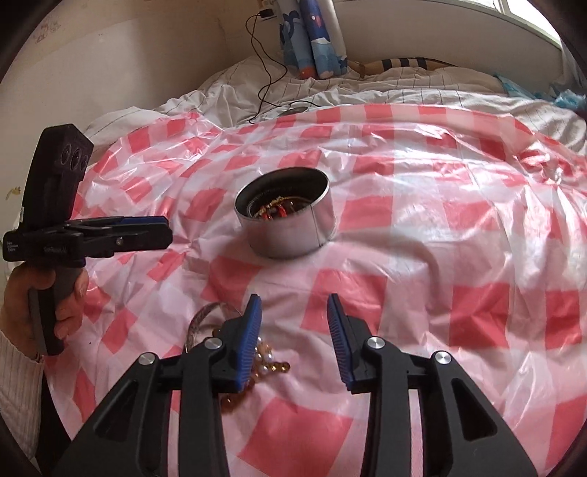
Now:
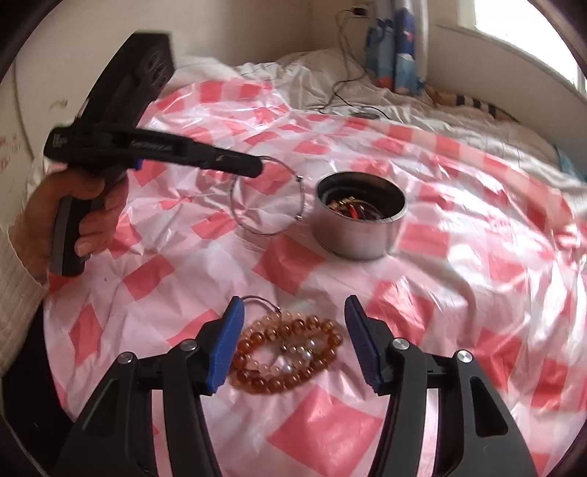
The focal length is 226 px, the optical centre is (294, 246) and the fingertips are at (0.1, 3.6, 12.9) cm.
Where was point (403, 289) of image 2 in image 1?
[346, 272]
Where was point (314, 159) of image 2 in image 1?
[243, 171]
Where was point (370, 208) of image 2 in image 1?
[301, 201]
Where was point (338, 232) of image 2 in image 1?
[265, 237]
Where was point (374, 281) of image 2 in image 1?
[313, 274]
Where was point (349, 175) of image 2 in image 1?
[269, 176]
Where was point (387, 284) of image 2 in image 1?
[328, 272]
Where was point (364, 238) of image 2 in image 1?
[292, 234]
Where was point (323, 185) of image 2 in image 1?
[245, 195]
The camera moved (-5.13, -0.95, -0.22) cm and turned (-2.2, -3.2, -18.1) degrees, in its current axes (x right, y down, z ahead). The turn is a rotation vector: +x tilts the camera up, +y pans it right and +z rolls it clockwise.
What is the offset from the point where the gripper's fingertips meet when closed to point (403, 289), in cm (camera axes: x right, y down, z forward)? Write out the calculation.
Match in image 1: (346, 272)
Lens distortion: too large to triangulate
Depth ≈ 17.9 cm
Right of the camera ≈ 9.5 cm
Down from the camera ≈ 3.8 cm
Offset = (right, down, depth) − fingertips = (9.5, 3.8, 17.9) − (0.1, 3.6, 12.9) = (9.4, 0.2, 5.0) cm
Would closing now pinch that exact spot? no
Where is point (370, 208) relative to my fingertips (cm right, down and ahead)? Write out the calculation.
Match in image 1: (301, 201)
Lens distortion: too large to triangulate
Depth ≈ 24.9 cm
Right of the camera ≈ 8.7 cm
Down from the camera ≈ -4.3 cm
Offset = (right, down, depth) − fingertips = (8.7, -4.3, 24.9) − (0.1, 3.6, 12.9) = (8.6, -7.9, 12.0) cm
Would closing now pinch that exact spot? no
